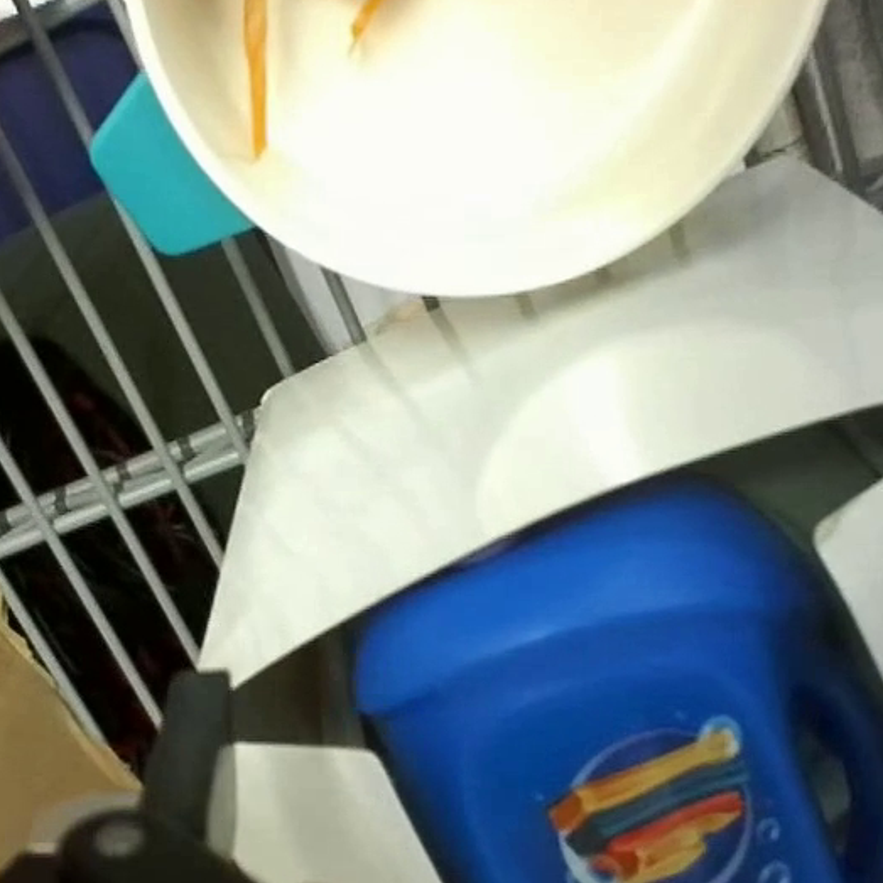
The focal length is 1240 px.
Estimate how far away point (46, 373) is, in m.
0.321
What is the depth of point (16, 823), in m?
0.327
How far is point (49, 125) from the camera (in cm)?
29.4
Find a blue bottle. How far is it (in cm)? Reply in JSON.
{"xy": [600, 676], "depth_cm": 18.2}
